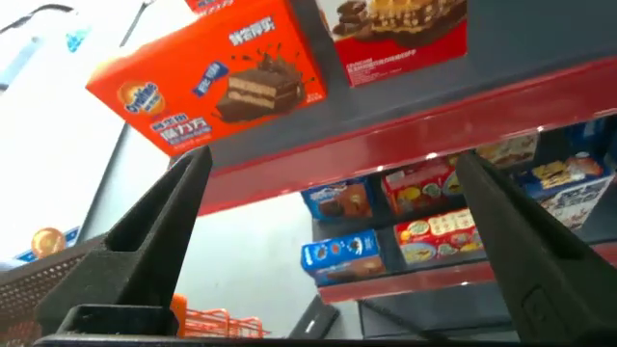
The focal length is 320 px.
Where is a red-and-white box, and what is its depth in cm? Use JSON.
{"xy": [397, 37], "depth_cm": 23.4}
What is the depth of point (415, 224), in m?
0.521
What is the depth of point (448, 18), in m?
0.225
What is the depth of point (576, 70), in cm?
21.1
